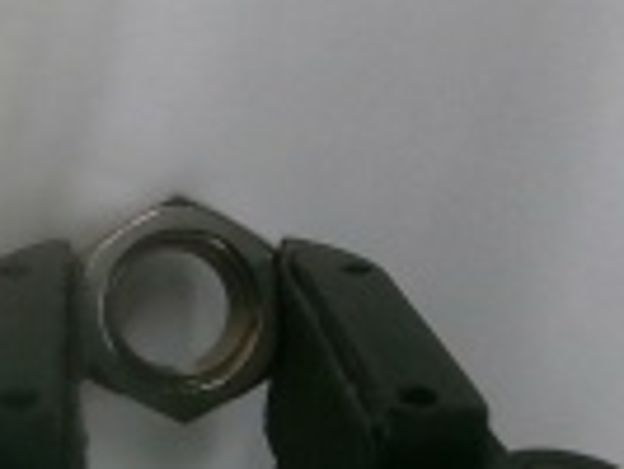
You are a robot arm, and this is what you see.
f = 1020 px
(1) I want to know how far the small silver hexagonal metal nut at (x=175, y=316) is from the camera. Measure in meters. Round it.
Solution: approximately 0.10 meters
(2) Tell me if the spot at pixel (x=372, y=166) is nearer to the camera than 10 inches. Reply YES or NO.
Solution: YES
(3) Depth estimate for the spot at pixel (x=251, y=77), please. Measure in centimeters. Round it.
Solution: approximately 13 centimeters
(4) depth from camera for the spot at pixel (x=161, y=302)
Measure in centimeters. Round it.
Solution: approximately 10 centimeters
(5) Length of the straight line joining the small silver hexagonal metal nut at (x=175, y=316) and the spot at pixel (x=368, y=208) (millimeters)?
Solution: approximately 35 millimeters
